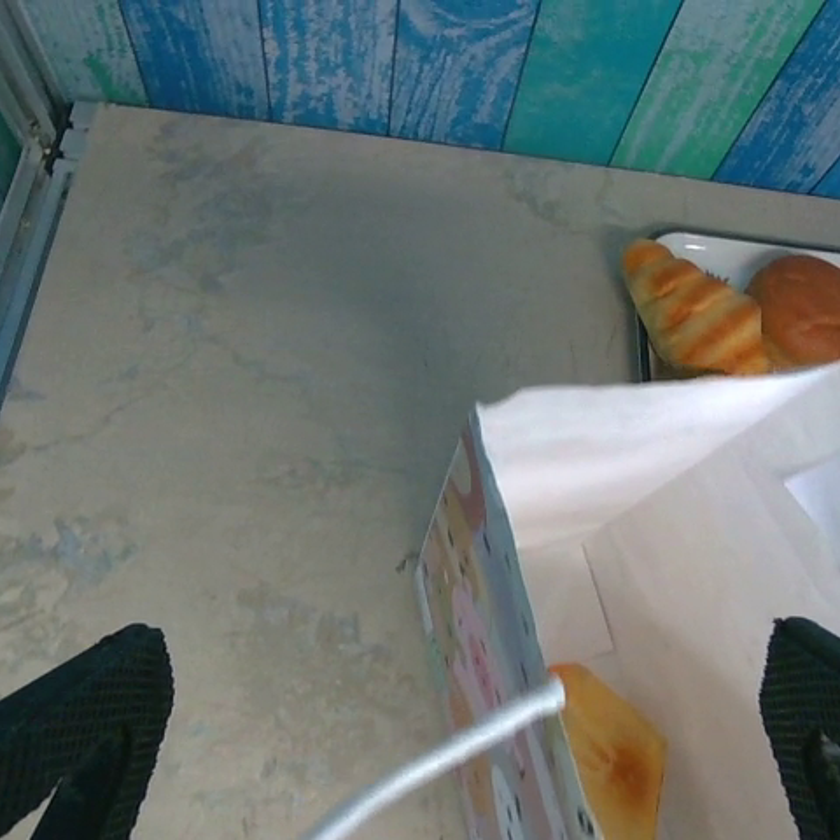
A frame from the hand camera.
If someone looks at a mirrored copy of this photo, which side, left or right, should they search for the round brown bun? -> left
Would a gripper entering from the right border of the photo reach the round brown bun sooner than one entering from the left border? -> yes
